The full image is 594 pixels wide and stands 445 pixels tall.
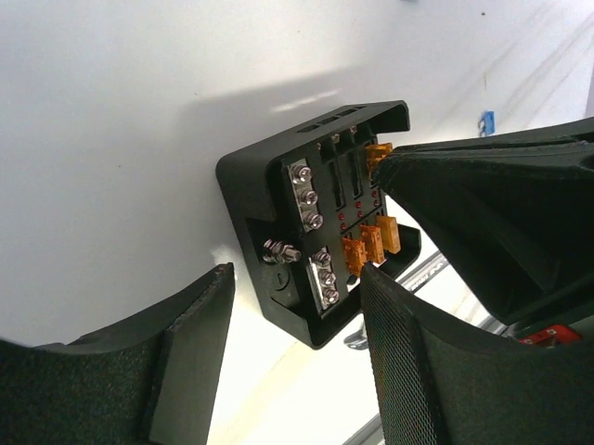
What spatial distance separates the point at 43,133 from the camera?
104mm

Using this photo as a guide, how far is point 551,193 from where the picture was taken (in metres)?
0.119

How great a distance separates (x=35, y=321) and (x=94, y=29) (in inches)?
3.58

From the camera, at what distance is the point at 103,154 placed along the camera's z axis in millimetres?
115

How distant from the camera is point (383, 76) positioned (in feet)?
0.657

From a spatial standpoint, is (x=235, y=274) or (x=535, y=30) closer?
(x=235, y=274)

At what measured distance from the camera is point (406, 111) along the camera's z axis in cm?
16.5

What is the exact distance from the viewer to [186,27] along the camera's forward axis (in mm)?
125

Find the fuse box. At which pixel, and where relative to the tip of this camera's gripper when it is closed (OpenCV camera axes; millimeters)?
[297, 222], offset (6, -18, -10)

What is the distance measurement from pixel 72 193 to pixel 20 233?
18 mm

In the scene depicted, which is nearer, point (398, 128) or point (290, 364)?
point (398, 128)

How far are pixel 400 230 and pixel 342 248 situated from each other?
0.051 m

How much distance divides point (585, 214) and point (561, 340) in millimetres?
43

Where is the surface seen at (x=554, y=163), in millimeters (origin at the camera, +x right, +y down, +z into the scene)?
(80, -19, 112)

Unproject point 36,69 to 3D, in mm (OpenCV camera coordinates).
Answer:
(-73, -43, 100)

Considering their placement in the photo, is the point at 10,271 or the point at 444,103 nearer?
the point at 10,271

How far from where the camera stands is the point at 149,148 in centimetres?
12.4

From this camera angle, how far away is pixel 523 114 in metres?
0.355
